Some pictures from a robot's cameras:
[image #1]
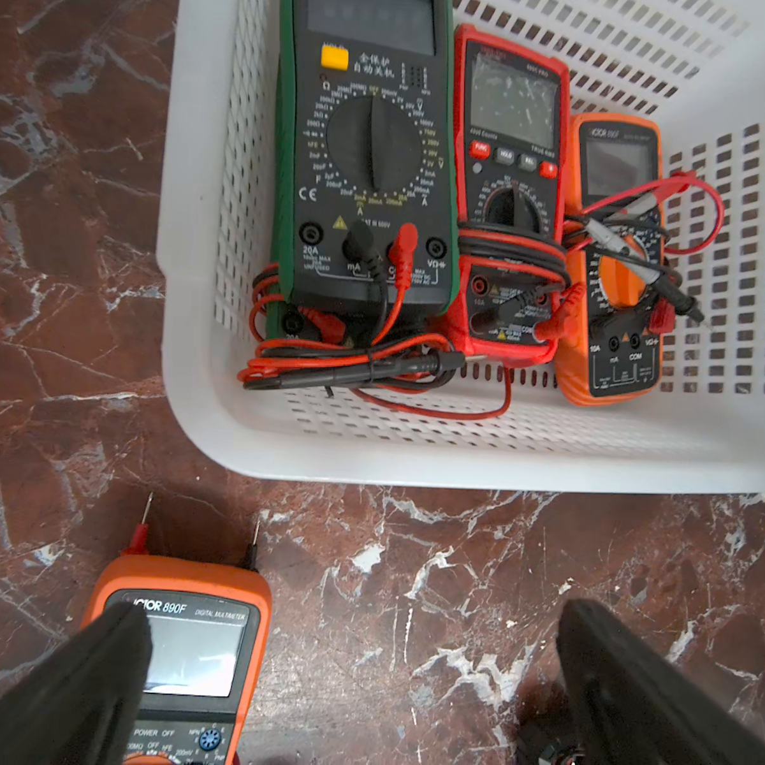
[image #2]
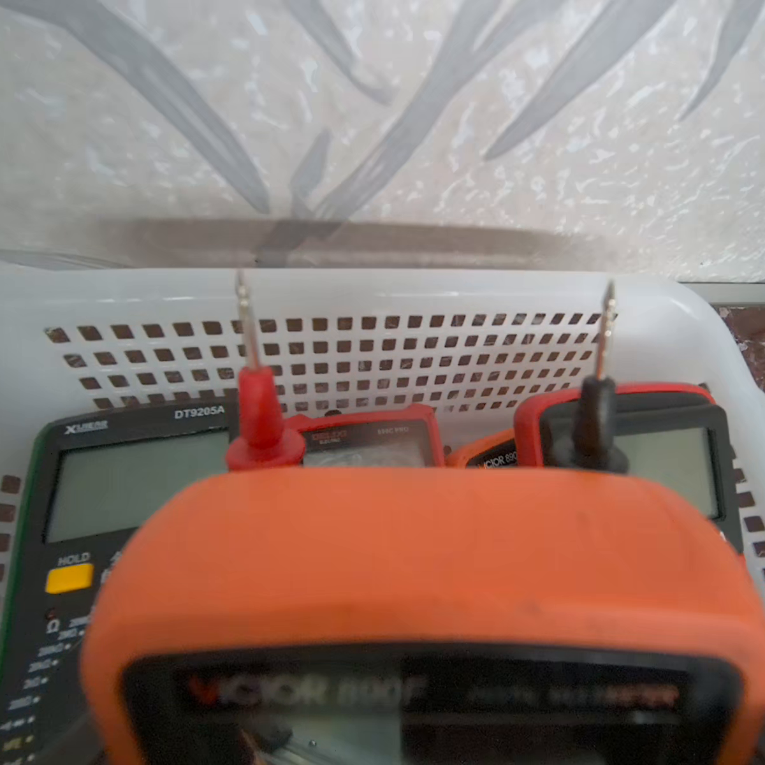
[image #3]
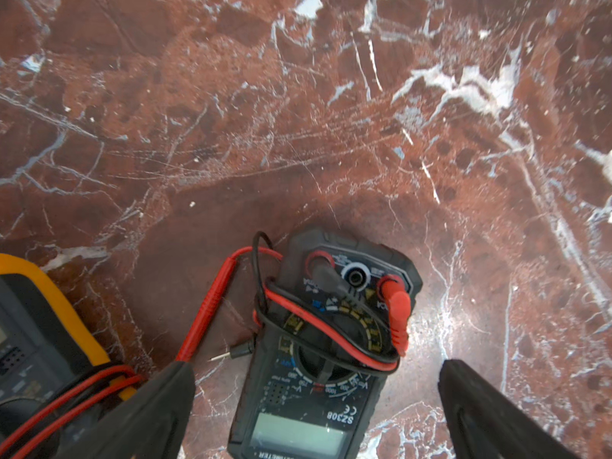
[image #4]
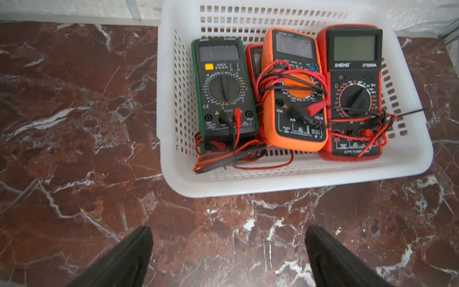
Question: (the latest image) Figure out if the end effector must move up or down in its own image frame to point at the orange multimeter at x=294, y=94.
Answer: Shift up.

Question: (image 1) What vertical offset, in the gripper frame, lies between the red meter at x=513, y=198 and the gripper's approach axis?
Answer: Just 6.5 cm up.

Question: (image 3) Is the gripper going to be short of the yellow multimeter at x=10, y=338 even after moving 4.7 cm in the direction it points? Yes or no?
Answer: no

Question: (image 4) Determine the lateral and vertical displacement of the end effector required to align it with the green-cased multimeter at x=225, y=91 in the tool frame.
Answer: Correction is 0.5 cm left and 4.6 cm up.

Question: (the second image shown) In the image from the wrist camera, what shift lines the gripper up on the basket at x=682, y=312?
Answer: 13.0 cm right and 1.8 cm up should do it.

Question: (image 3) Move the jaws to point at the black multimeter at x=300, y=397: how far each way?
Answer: 0.8 cm left and 3.6 cm down.

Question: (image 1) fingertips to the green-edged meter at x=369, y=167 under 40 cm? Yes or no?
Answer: yes

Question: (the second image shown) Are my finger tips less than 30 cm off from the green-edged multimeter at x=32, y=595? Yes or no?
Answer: yes

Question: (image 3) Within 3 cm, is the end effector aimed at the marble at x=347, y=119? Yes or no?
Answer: no

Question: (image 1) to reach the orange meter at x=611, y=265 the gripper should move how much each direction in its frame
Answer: Shift 16.7 cm right, 2.5 cm up and 21.6 cm forward.

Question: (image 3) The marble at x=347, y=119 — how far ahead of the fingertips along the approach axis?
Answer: Close to 11.6 cm.

